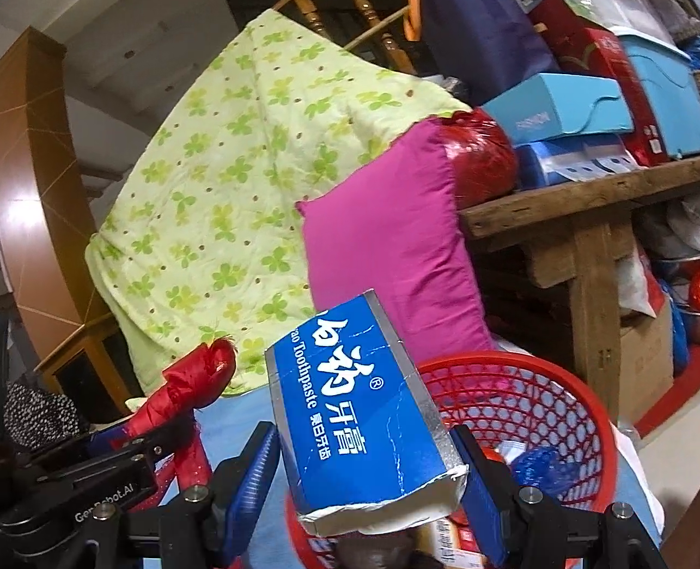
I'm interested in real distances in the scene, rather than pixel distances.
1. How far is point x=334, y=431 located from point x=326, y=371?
It's about 2.6 cm.
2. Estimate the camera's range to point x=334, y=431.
About 9.9 cm.
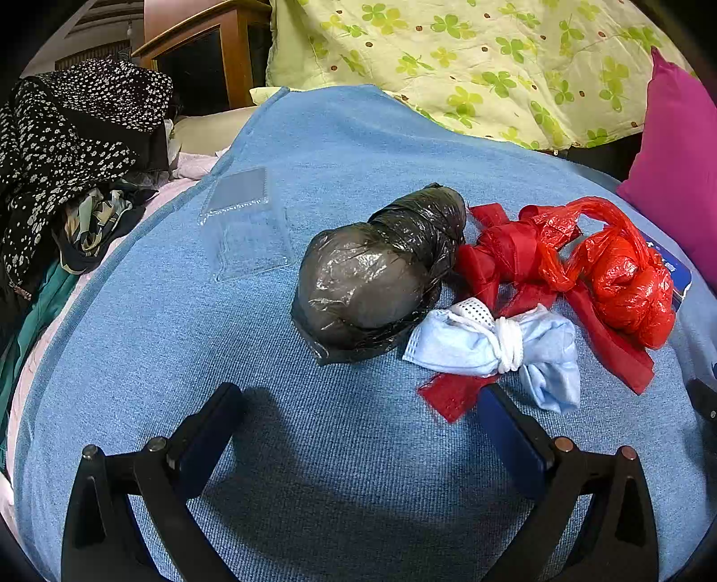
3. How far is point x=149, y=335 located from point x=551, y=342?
It's about 20.8 cm.
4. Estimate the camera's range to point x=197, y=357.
About 12.2 cm.
